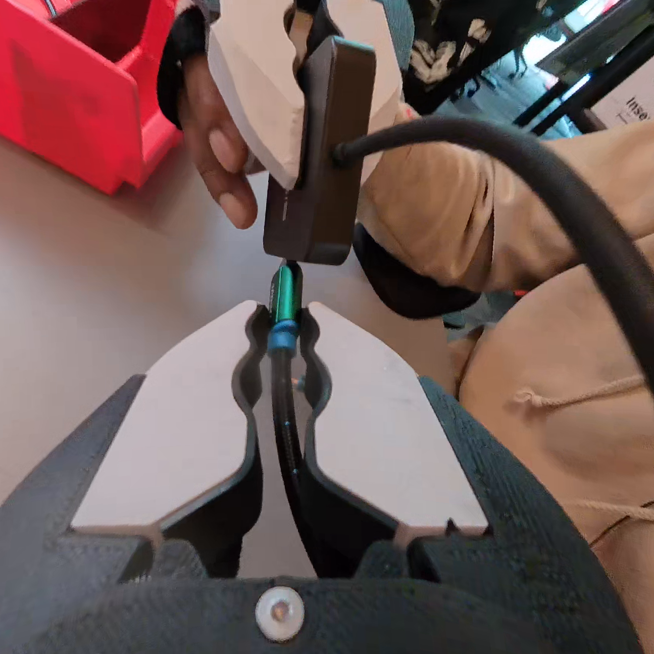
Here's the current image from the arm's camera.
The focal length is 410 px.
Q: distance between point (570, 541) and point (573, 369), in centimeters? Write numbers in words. thirty-four centimetres
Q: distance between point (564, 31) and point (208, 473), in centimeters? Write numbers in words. three hundred seventy-one centimetres
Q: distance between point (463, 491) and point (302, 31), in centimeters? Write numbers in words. nineteen centimetres
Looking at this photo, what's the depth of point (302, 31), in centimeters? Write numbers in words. eighteen centimetres
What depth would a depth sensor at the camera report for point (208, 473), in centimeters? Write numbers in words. seven centimetres
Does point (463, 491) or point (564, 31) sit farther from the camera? point (564, 31)
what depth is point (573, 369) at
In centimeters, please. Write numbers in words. thirty-six centimetres
